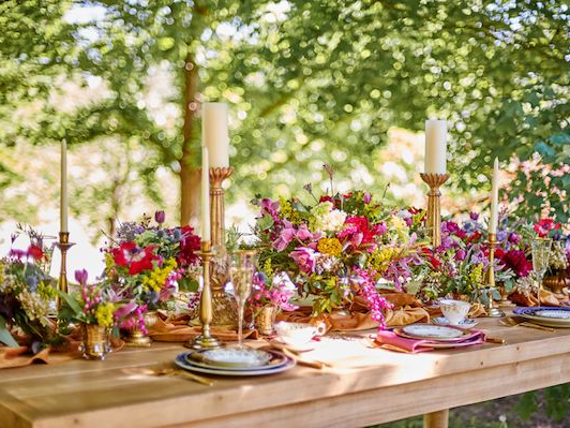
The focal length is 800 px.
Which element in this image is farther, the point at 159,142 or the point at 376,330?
the point at 159,142

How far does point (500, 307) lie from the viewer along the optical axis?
101 inches

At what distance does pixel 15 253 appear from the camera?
1775 millimetres

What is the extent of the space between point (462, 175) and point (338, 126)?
1.24m

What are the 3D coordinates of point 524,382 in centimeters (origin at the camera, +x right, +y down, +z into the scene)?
(62, 44, 208)

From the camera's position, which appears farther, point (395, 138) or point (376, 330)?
point (395, 138)

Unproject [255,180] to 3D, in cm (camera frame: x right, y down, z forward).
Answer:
(-20, -23, 560)

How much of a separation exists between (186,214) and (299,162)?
2.97ft

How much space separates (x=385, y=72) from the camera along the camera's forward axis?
4931 millimetres

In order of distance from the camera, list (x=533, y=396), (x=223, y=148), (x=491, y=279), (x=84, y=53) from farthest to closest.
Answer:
(x=84, y=53), (x=533, y=396), (x=491, y=279), (x=223, y=148)

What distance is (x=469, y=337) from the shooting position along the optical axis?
1.94 m

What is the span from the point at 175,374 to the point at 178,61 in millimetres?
3951

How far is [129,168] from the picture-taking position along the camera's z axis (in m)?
5.74

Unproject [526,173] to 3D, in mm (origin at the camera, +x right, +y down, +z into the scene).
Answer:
(1364, -230, 4520)

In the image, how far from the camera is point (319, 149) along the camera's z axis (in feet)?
18.8

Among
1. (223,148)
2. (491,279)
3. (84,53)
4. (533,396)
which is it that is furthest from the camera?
(84,53)

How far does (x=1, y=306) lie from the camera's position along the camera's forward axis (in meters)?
1.71

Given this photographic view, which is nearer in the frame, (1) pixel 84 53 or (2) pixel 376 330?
(2) pixel 376 330

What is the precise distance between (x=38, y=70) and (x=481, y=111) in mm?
2811

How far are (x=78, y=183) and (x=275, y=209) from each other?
3.86 m

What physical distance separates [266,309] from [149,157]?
391 cm

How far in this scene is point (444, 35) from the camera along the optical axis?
16.2ft

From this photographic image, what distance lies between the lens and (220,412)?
147 centimetres
